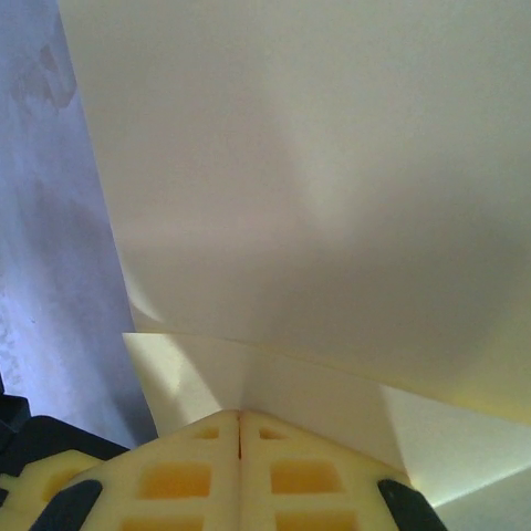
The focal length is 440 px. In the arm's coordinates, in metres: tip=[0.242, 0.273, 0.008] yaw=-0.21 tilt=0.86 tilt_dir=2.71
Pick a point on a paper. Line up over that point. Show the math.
Paper: pixel (454, 450)
Spot straight below the gripper: (260, 422)
Gap right in the image ~ 0.040 m
Gap up in the image ~ 0.016 m (measured in the arm's xy plane; from this camera angle, the point appears below the landing spot)
Image right, in the arm's axes = (cos(yaw), sin(yaw)) = (cos(-0.21), sin(-0.21)) = (0.978, -0.208)
Image up, in the arm's axes = (-sin(yaw), cos(yaw)) = (0.208, 0.978)
Move = gap right * image right + gap up * image up = 0.040 * (0.978, -0.208) + 0.016 * (0.208, 0.978) = (0.042, 0.007) m
Target = tip + move = (0.242, 0.273) + (0.042, 0.007) = (0.284, 0.280) m
Length of the move = sqrt(0.042**2 + 0.007**2) = 0.043 m
Already lined up (within 0.02 m)? 0.043 >= 0.02, so no
